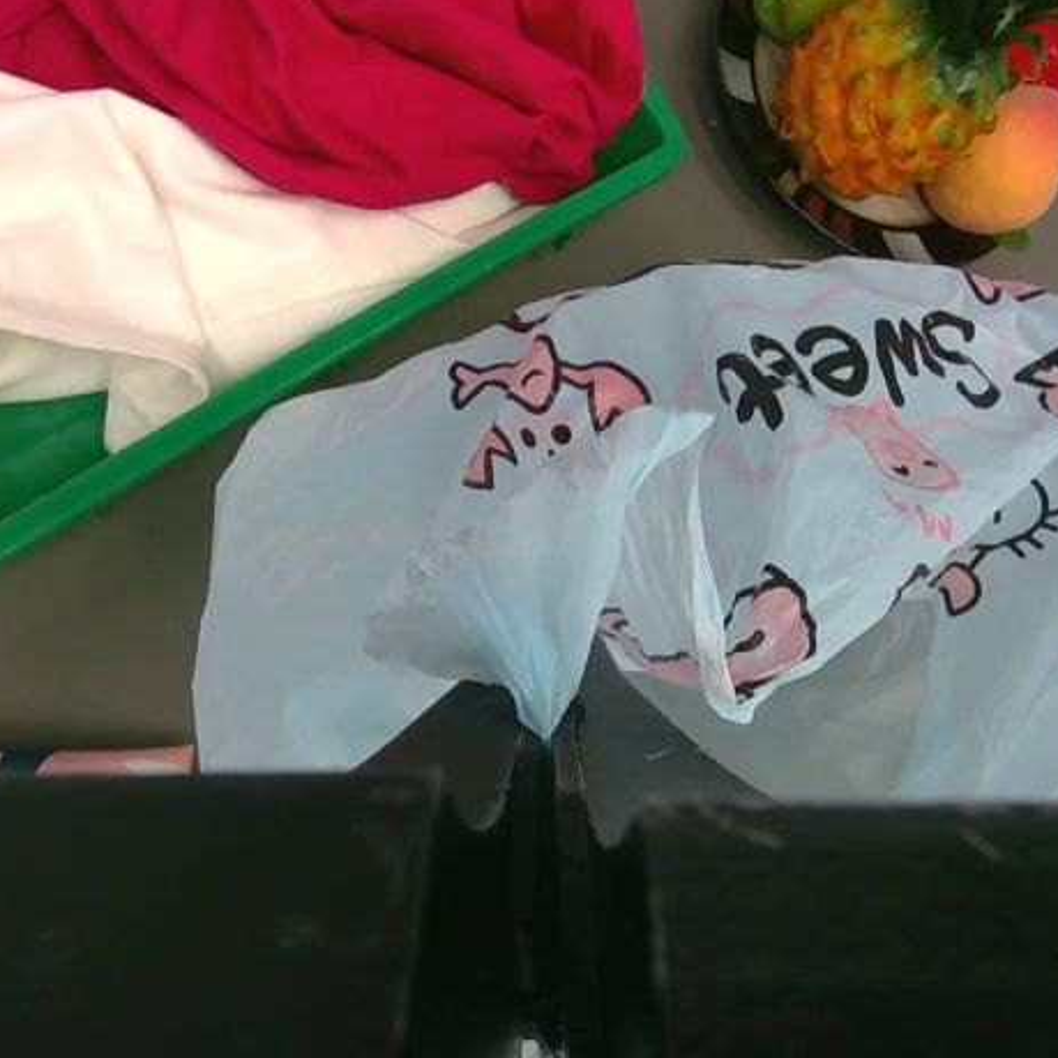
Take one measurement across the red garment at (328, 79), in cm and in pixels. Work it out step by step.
Physical size ≈ 25.3 cm
Endpoints: (31, 79), (641, 79)
Apparent size = 641 - 31 = 610 px
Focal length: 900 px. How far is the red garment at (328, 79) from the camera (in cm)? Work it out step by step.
Distance = focal length * physical size / apparent size = 900 * 25.3 / 610 = 37.3 cm
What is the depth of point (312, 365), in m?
0.342
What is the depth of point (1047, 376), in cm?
24.1
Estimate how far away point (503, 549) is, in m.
0.112
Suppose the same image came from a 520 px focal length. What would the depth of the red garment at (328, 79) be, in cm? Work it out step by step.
Distance = focal length * physical size / apparent size = 520 * 25.3 / 610 = 21.6 cm
